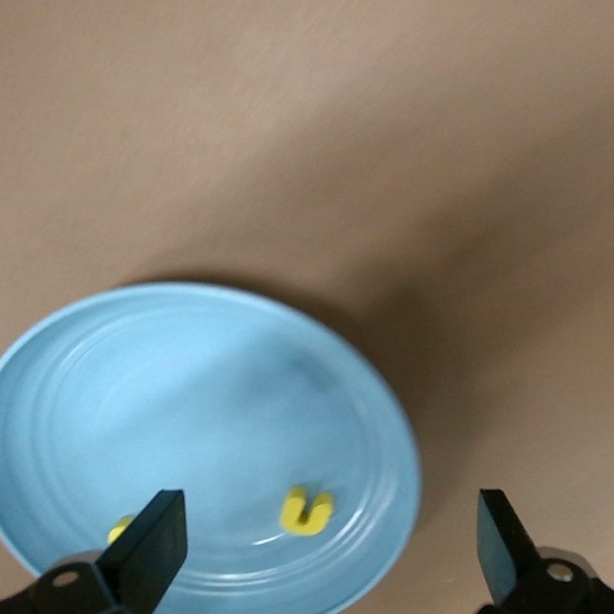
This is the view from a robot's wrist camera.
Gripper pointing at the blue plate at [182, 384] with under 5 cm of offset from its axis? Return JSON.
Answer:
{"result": false}
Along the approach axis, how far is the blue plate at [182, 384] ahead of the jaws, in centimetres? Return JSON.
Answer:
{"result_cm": 6.3}
